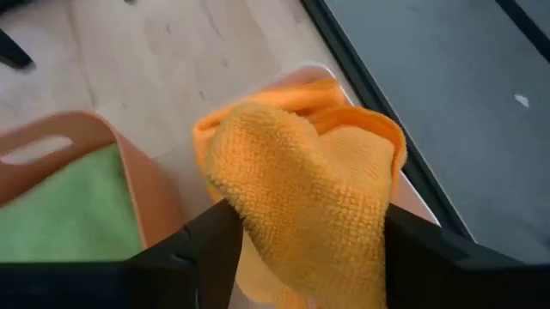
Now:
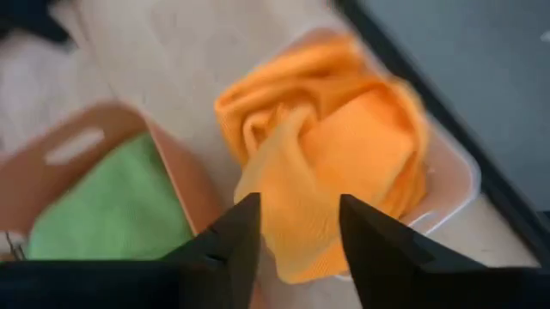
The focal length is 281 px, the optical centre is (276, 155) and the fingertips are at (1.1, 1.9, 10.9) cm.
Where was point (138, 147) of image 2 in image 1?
[106, 161]
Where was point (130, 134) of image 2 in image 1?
[98, 146]
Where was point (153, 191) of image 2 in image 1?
[112, 206]
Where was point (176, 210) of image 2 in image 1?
[133, 228]
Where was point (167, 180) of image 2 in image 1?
[127, 196]
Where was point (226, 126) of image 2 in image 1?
[200, 153]
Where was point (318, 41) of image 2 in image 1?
[305, 84]
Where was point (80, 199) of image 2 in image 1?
[34, 204]
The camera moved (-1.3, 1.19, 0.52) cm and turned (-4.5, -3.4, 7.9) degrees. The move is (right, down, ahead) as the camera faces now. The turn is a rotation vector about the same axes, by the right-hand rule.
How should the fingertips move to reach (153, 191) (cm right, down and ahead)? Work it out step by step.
Match in image 1: (112, 206)
Lens distortion: small
Without the rotation = (112, 206) rotated by (4.5, 3.4, -7.9) degrees = (142, 202)
Shift in x = 142 - 153 = -11 px
Pixels from centre = 142 - 276 = -134 px
Depth = (focal length * move right - pixels from centre * move ahead) / shift = (281 * (-1.3) - (-134) * 0.52) / (-11) = (-365.3 - (-69.68)) / (-11) = -295.62 / (-11) = 26.9 cm
Right of the camera = (x - centre x) * depth / focal length = (153 - 276) * 26.9 / 281 = -11.8 cm
Down from the camera = (y - centre y) * depth / focal length = (191 - 155) * 26.9 / 281 = 3.4 cm
Offset = (right, down, depth) - fingertips = (-11.8, 3.4, 26.9) - (1.1, 1.9, 10.9) = (-12.9, 1.5, 16.0) cm
Between the fingers? no
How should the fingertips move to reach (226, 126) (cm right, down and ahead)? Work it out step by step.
Match in image 1: (200, 153)
Lens distortion: small
Without the rotation = (200, 153) rotated by (4.5, 3.4, -7.9) degrees = (216, 140)
Shift in y = 140 - 126 = 14 px
Pixels from centre = 140 - 155 = -15 px
Depth = (focal length * move down - pixels from centre * move ahead) / shift = (281 * 1.19 - (-15) * 0.52) / 14 = (334.39 - (-7.8)) / 14 = 342.19 / 14 = 24.4 cm
Right of the camera = (x - centre x) * depth / focal length = (226 - 276) * 24.4 / 281 = -4.3 cm
Down from the camera = (y - centre y) * depth / focal length = (126 - 155) * 24.4 / 281 = -2.5 cm
Offset = (right, down, depth) - fingertips = (-4.3, -2.5, 24.4) - (1.1, 1.9, 10.9) = (-5.4, -4.4, 13.5) cm
Between the fingers? no
